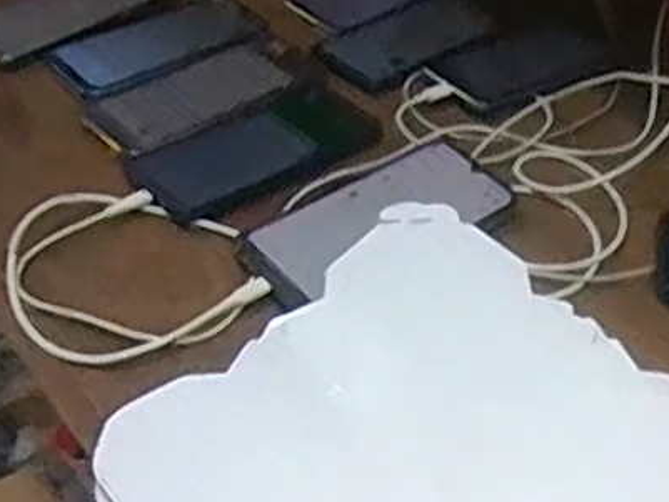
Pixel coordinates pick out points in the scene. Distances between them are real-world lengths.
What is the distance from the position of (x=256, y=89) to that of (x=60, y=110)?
0.138 m

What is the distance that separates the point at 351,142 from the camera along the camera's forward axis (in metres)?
0.680

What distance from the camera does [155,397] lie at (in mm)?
499

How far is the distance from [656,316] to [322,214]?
0.686 ft

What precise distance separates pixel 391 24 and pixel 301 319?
0.363m

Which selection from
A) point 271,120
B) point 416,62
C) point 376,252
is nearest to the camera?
point 376,252

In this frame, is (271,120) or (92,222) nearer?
(92,222)

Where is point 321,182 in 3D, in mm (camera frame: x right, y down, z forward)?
(-9, -45, 653)

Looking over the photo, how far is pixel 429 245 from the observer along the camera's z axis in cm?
55.9

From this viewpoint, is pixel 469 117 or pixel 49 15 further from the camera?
pixel 49 15

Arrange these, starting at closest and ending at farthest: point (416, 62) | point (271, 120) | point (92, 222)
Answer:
point (92, 222), point (271, 120), point (416, 62)

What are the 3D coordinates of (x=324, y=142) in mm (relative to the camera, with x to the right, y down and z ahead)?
(-7, -75, 679)

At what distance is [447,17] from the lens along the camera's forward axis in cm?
83.0

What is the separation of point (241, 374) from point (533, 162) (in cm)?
27.1

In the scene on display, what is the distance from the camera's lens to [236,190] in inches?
25.59

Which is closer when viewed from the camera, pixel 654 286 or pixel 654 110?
pixel 654 286

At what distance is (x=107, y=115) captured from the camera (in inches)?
27.46

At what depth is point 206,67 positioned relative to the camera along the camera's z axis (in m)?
0.753

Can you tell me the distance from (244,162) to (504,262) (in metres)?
0.208

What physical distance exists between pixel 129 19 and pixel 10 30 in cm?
9.6

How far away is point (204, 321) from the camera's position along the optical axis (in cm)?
55.5

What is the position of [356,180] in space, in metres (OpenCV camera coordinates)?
(0.014, -0.045, 0.628)

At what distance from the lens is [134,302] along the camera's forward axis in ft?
1.945
